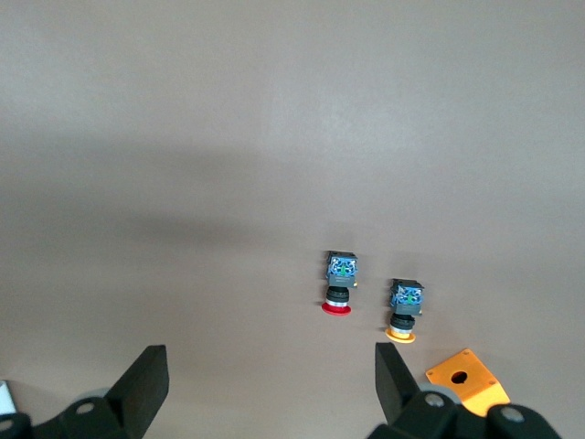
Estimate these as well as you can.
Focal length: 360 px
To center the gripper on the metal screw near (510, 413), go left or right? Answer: That's right.
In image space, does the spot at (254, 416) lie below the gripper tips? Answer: Yes.
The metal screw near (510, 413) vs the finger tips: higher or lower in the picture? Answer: In the picture, the metal screw near (510, 413) appears lower than the finger tips.
